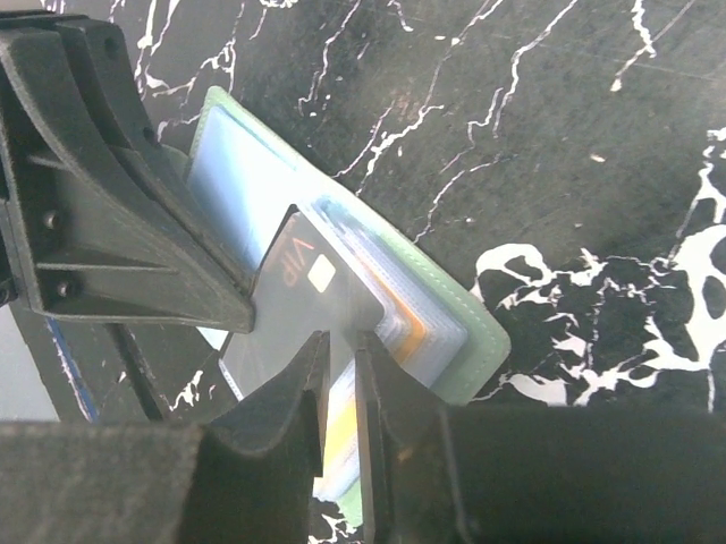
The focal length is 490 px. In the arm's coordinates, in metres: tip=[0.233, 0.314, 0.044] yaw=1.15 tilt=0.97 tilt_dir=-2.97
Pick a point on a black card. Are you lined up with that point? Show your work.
Black card: at (312, 295)
Where the gripper would land, going straight down: (395, 323)
Offset right in the image: about -0.020 m
Offset up in the image: about 0.011 m
Image right, in the arm's axes = (cos(yaw), sin(yaw)) = (cos(1.15), sin(1.15)) = (0.408, 0.913)
Image up, in the arm's axes = (-sin(yaw), cos(yaw)) = (-0.913, 0.408)
Move = offset right * image right + offset up * image up = -0.020 * (0.408, 0.913) + 0.011 * (-0.913, 0.408) = (-0.018, -0.014) m
Goal = tip + move = (0.233, 0.314) + (-0.018, -0.014) = (0.215, 0.300) m
Distance to move = sqrt((-0.018)^2 + (-0.014)^2) = 0.023 m
Lined up (within 0.02 m)? 0.023 >= 0.02, so no
